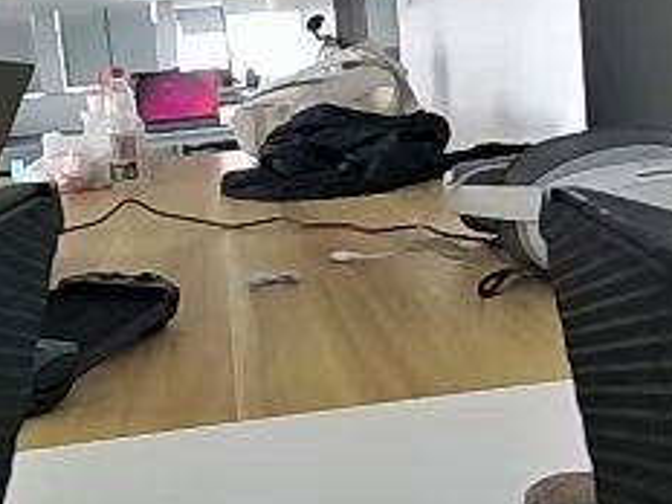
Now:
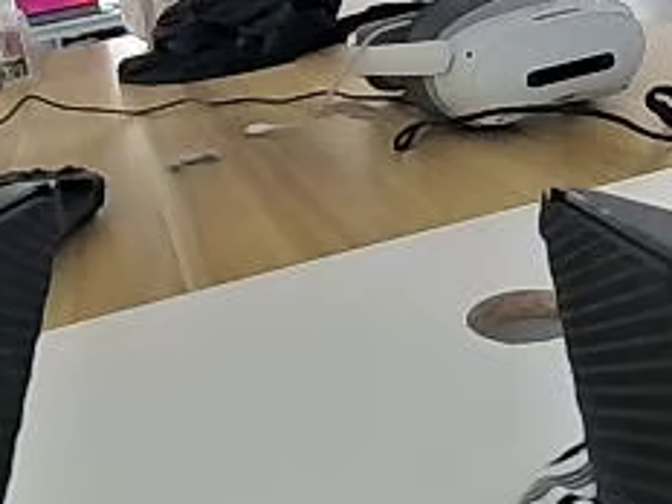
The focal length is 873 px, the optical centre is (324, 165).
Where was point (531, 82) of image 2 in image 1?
hidden
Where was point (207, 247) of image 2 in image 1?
[267, 375]
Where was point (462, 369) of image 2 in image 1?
out of view
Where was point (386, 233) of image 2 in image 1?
[456, 383]
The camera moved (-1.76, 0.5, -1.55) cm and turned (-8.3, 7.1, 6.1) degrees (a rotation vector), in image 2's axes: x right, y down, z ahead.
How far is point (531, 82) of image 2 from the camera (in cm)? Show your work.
In image 1: hidden, so can't triangulate
Depth by eye ≈ 70.7 cm
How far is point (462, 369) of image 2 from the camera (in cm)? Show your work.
In image 1: out of view, so can't triangulate
Depth by eye ≈ 37.3 cm
